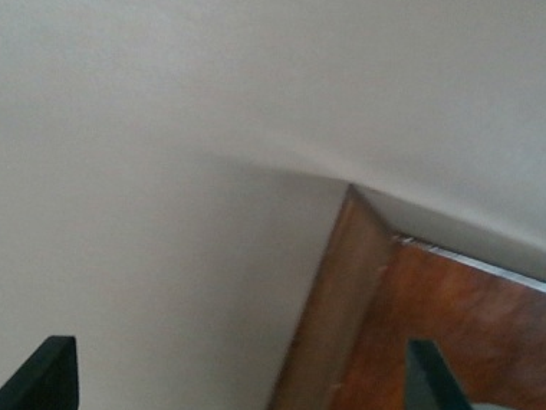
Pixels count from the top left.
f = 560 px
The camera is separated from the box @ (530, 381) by 39.0 cm.
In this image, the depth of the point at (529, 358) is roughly 38.7 cm.
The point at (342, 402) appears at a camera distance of 39.1 cm.
